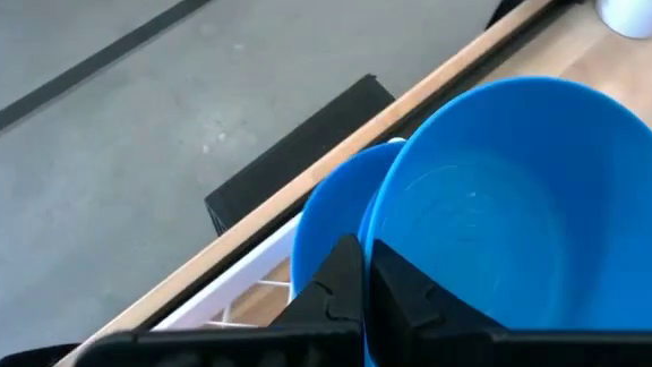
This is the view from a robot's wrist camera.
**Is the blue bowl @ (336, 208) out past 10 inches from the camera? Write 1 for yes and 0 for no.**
0

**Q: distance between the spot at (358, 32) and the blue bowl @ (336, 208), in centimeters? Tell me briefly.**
From the spot at (358, 32) to the blue bowl @ (336, 208) it is 145.2 centimeters.

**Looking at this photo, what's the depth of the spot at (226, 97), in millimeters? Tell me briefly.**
Looking through the camera, the spot at (226, 97) is about 1386 millimeters away.

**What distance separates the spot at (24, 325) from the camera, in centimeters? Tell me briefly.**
The depth of the spot at (24, 325) is 114.0 centimeters.

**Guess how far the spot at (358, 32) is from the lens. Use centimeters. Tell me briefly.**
From where the picture was taken, the spot at (358, 32) is about 148.4 centimeters away.

